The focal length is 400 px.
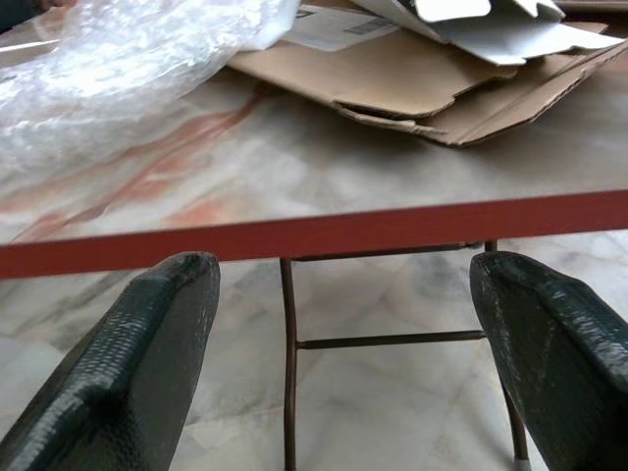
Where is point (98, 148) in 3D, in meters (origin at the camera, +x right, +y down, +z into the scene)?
(-0.094, -0.039, 0.172)

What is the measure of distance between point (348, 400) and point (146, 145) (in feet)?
2.514

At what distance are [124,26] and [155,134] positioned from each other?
5.2 cm

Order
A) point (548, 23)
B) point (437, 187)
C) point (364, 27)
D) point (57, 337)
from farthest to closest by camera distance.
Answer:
point (57, 337), point (364, 27), point (548, 23), point (437, 187)

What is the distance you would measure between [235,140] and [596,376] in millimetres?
158

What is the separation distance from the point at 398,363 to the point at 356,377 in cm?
9.8

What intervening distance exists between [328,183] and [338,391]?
0.781 meters

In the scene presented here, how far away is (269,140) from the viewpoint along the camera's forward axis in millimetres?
176

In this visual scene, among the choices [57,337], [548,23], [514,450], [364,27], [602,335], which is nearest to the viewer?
[602,335]

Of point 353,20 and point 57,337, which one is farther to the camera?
point 57,337

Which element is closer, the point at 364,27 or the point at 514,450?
the point at 364,27

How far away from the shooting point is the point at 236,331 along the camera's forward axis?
3.247 ft

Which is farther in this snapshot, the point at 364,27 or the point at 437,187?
the point at 364,27

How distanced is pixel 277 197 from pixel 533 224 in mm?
88

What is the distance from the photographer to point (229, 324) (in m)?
1.008

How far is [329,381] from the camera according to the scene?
34.02 inches

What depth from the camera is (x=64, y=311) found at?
1113 millimetres

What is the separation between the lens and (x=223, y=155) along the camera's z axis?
0.172 metres

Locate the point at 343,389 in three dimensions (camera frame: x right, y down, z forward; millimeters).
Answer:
(61, 325, 848)

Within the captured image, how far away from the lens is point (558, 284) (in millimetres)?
71

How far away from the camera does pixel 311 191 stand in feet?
0.478

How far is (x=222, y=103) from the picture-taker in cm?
20.4

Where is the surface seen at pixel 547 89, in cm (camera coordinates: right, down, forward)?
(8.7, -5.5, 14.6)
